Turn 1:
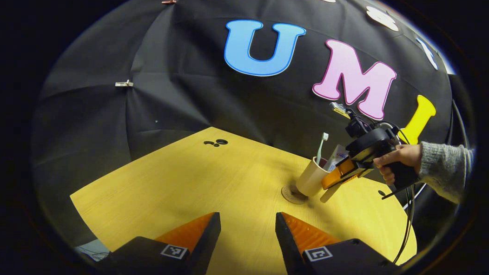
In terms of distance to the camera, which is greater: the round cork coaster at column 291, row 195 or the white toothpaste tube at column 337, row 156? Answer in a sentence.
In terms of distance to the camera, between the round cork coaster at column 291, row 195 and the white toothpaste tube at column 337, row 156 the larger belongs to the round cork coaster.

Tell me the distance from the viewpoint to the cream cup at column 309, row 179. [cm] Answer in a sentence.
The camera's distance to the cream cup at column 309, row 179 comes out to 34.9 centimetres.

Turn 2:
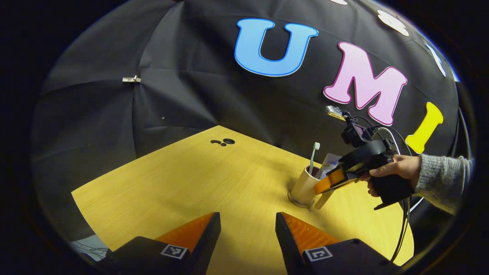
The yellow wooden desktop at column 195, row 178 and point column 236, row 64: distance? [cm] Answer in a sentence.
Measured point to point, the yellow wooden desktop at column 195, row 178 and point column 236, row 64 are 51.8 centimetres apart.

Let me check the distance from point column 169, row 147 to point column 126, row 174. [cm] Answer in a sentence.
Point column 169, row 147 and point column 126, row 174 sit about 20.8 centimetres from each other.

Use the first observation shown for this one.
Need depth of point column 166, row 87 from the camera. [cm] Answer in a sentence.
The picture puts point column 166, row 87 at a depth of 60.2 centimetres.

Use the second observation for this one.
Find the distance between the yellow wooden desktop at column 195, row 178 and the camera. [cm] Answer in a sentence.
The yellow wooden desktop at column 195, row 178 appears at a camera distance of 38.1 centimetres.

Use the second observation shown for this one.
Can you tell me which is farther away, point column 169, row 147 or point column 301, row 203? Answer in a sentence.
Of point column 169, row 147 and point column 301, row 203, the camera is farther from point column 169, row 147.

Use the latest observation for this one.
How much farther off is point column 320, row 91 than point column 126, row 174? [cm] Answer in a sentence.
Behind point column 126, row 174, at a greater camera distance, sits point column 320, row 91, by 20.5 centimetres.

